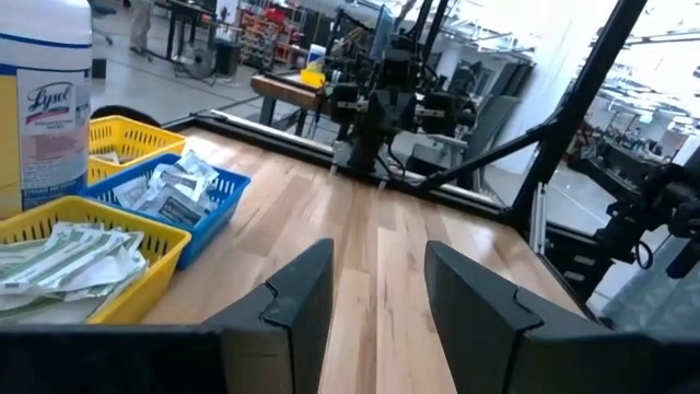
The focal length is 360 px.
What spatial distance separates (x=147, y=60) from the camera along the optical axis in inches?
143.33

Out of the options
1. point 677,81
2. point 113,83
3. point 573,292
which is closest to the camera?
point 573,292

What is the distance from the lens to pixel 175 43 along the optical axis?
12.250 feet

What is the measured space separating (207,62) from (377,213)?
11.560 feet

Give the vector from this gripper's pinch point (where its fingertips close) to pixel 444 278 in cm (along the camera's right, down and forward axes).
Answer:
(1.3, 0.1, -1.9)

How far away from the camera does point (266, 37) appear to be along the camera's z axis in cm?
335.6

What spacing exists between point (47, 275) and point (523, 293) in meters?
0.264

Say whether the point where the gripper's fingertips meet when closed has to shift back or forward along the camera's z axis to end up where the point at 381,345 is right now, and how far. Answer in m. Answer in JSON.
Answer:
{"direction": "forward", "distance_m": 0.202}

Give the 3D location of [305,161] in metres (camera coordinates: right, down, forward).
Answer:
(-0.088, -0.072, 0.666)

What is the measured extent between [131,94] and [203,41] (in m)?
1.378

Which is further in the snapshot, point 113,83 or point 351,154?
point 113,83

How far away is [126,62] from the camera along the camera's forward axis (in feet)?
10.919

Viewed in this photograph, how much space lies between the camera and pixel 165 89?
2.923 metres

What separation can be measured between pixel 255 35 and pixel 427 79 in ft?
10.871

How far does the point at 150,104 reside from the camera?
2491 mm

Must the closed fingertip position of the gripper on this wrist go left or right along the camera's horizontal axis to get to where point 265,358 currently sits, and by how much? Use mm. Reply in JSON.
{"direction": "left", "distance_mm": 21}

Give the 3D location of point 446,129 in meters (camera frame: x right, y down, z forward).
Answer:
(0.150, -0.112, 0.565)

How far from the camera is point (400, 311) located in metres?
0.361

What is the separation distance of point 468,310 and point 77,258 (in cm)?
25.3

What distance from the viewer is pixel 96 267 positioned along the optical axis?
228 millimetres

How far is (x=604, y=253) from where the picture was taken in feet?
2.467

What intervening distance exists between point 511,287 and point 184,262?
1.000 ft

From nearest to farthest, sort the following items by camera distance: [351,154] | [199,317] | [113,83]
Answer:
[199,317]
[351,154]
[113,83]

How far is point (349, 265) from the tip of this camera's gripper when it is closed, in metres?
0.302

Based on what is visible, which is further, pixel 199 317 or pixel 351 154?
pixel 351 154

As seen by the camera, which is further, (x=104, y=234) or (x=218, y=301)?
(x=218, y=301)

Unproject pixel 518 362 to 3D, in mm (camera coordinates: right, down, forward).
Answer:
(28, 27, 59)
